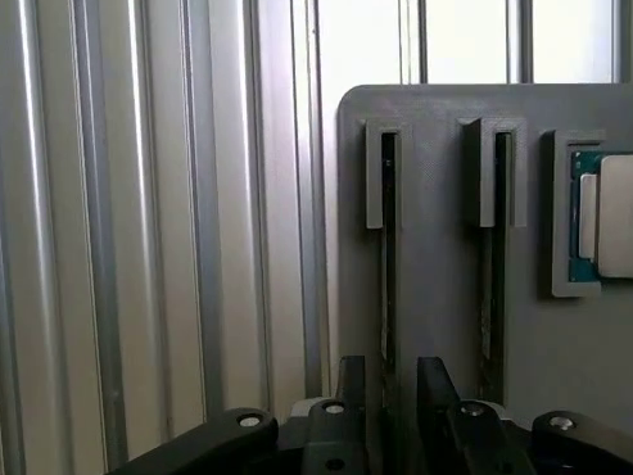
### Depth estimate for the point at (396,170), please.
0.160 meters

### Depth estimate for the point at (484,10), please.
0.181 meters

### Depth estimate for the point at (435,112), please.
0.178 meters

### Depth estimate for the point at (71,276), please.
0.199 meters

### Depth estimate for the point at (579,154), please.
0.165 meters

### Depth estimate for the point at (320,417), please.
0.106 meters

